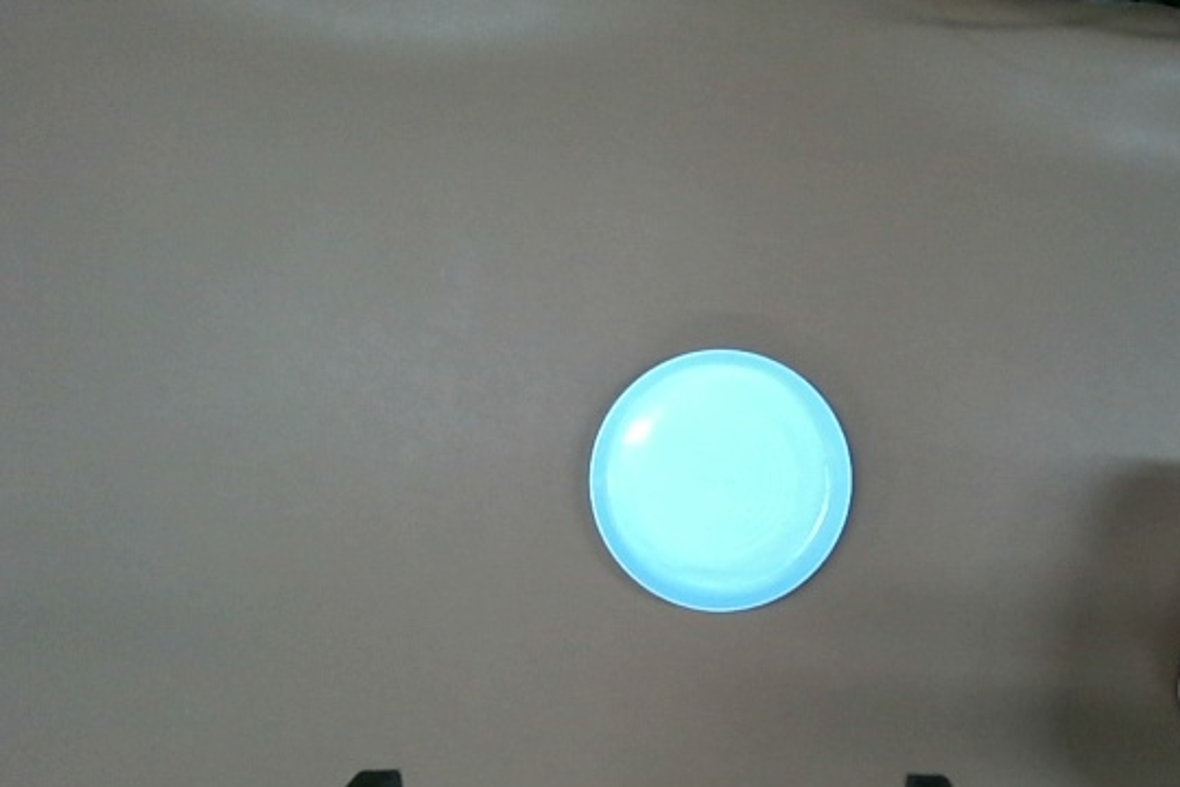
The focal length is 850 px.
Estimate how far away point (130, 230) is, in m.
0.615
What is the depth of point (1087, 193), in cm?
61.9
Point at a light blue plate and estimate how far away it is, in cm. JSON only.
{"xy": [720, 479], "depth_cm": 61.6}
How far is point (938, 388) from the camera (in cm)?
62.1
